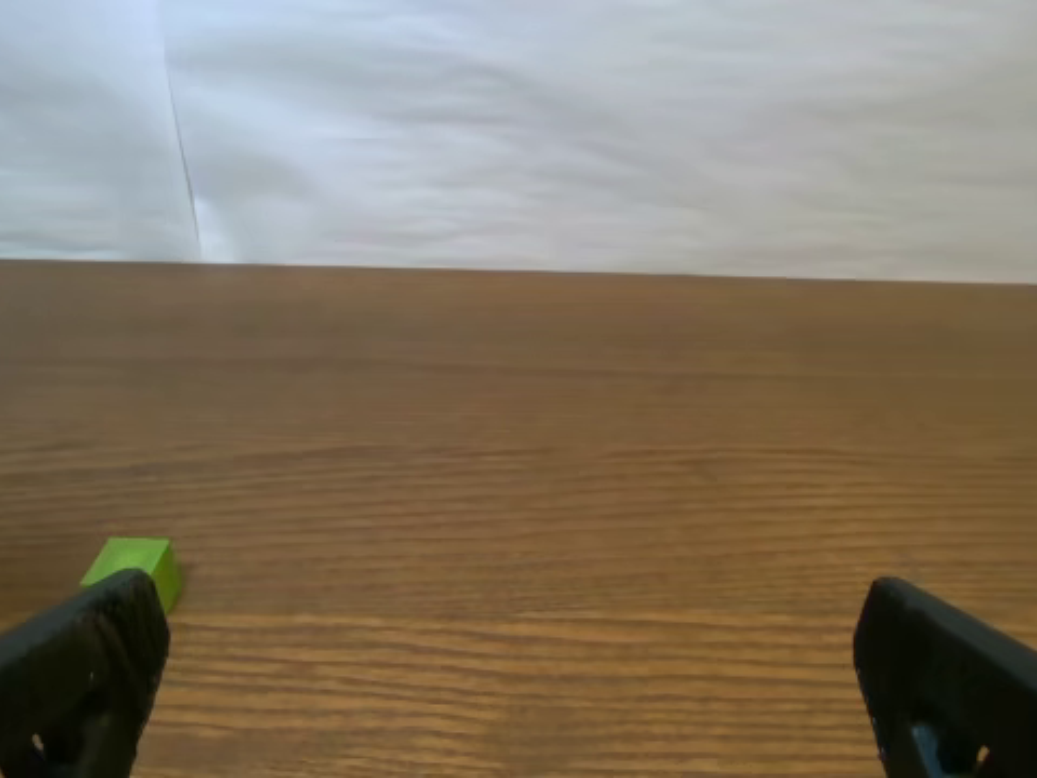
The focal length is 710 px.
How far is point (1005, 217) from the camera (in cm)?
63.9
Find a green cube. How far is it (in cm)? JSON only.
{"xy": [128, 552], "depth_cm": 30.4}
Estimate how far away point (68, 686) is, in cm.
7.8
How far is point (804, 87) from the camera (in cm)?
56.7
